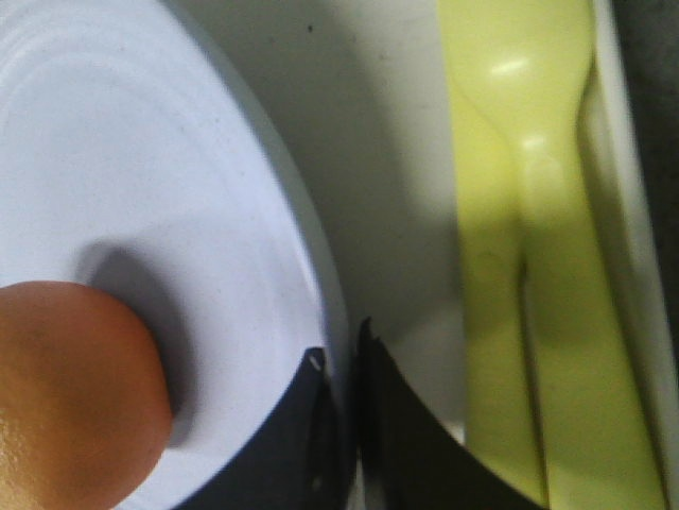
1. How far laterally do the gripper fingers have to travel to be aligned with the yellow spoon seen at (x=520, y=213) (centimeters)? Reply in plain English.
The left/right gap between the gripper fingers and the yellow spoon seen at (x=520, y=213) measures 3.3 centimeters to the right.
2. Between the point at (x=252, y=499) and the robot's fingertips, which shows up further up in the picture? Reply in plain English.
In the picture, the robot's fingertips appear further up.
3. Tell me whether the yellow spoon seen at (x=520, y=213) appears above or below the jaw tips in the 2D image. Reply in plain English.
In the 2D image, the yellow spoon seen at (x=520, y=213) is above the jaw tips.
